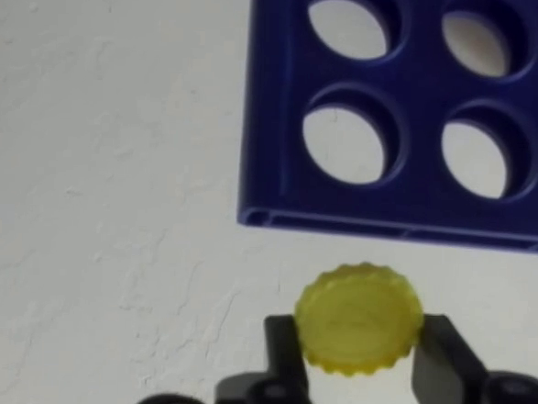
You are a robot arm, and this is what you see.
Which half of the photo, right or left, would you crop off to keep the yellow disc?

Left.

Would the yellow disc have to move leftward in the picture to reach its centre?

Yes.

